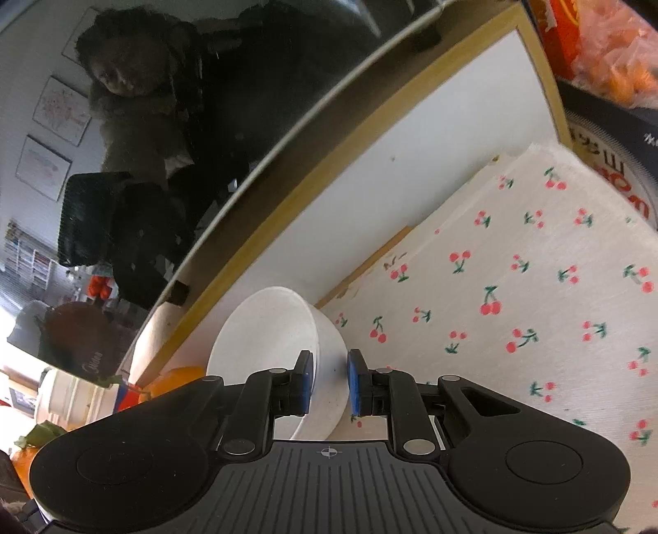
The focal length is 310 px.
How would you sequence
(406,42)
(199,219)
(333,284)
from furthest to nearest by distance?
1. (333,284)
2. (406,42)
3. (199,219)

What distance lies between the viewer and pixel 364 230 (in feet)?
0.70

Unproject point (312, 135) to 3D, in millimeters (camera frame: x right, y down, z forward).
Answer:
(-12, -101, 193)

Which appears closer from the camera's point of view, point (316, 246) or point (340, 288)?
point (316, 246)

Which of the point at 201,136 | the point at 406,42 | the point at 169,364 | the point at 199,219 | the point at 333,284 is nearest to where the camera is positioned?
the point at 201,136

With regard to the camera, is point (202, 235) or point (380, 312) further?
point (380, 312)

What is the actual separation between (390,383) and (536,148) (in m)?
0.17

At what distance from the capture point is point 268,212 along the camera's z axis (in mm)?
198

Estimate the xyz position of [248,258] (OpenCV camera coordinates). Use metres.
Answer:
(-0.058, -0.017, 0.213)

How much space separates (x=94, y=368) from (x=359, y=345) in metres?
0.21

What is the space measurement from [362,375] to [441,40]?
0.20 meters

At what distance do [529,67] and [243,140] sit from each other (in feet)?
0.68

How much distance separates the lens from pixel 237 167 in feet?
0.42

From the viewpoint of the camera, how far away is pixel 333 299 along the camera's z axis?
236mm

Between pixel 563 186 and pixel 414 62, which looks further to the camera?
pixel 414 62

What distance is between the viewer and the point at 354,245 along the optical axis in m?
0.22

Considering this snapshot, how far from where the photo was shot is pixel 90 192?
0.11 meters

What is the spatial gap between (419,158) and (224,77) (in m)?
0.13

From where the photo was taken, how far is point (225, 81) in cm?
10.2

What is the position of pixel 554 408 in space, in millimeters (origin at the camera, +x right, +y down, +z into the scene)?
(102, 57, 103)

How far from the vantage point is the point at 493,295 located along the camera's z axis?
15.0 cm

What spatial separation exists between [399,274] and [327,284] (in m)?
0.06

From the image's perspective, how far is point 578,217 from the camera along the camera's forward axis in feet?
0.40
